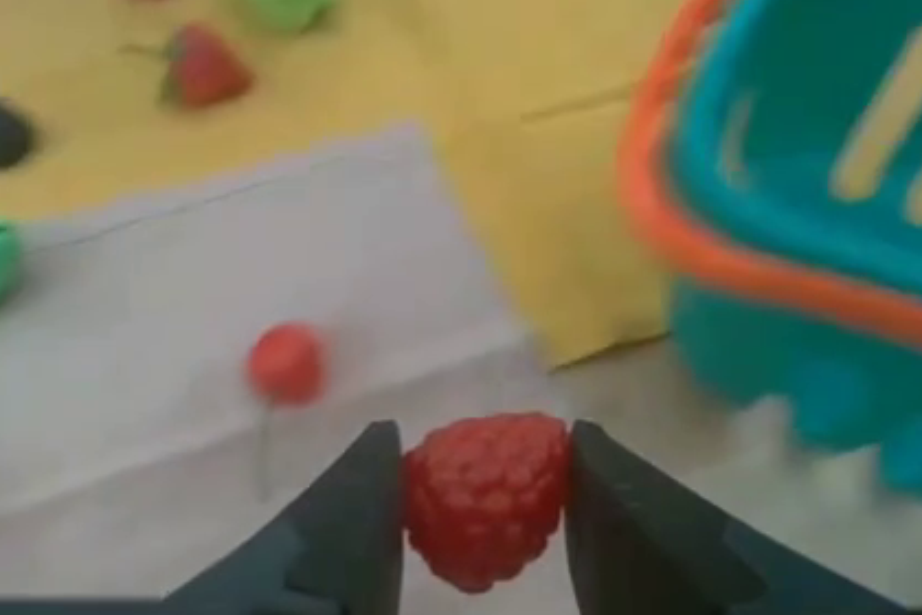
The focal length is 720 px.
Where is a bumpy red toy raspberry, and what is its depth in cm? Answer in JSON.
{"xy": [484, 495], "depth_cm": 9.4}
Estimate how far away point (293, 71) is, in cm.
31.8
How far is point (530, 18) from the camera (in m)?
0.329
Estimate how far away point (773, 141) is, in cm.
26.0
